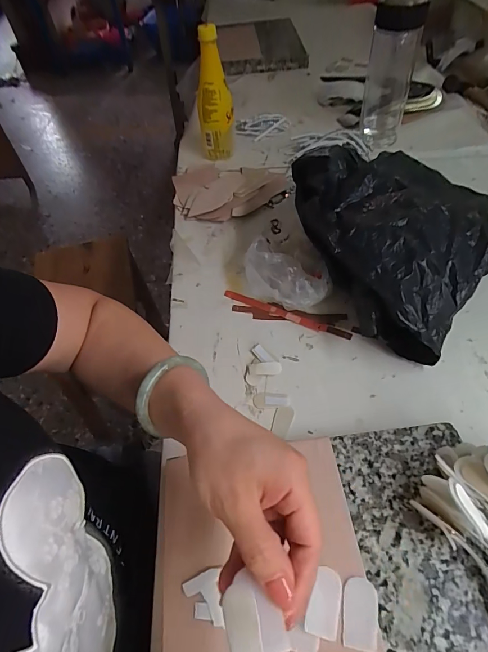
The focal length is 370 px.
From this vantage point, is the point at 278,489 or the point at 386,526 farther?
the point at 386,526

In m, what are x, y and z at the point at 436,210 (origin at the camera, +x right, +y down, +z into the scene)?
(0.208, -0.125, 0.404)

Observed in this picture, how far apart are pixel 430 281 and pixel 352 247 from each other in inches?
3.38

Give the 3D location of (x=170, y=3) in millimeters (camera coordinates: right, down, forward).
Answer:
(-305, -1331, 1543)

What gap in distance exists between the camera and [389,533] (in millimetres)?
308

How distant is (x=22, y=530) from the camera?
0.197 m

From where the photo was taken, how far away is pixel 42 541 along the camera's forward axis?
0.665 ft

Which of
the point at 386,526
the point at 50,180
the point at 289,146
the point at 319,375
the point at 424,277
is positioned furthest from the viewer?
the point at 50,180

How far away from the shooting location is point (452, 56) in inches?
40.56

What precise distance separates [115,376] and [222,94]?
1.819 ft

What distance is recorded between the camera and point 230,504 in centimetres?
21.5

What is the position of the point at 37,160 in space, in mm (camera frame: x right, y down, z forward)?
(-1281, -1027, 2318)

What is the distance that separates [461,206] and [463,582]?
0.369 metres

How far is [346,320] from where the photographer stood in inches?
18.76

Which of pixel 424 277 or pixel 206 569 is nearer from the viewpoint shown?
pixel 206 569

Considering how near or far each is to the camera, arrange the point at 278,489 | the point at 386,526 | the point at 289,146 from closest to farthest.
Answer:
the point at 278,489
the point at 386,526
the point at 289,146

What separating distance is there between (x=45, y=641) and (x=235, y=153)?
0.731 meters

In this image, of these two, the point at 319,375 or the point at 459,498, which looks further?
the point at 319,375

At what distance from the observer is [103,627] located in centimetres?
26.6

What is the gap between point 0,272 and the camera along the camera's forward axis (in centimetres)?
30.7

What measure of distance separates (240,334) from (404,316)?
192mm

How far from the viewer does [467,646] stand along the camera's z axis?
10.37 inches

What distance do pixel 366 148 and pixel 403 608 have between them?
2.288 ft
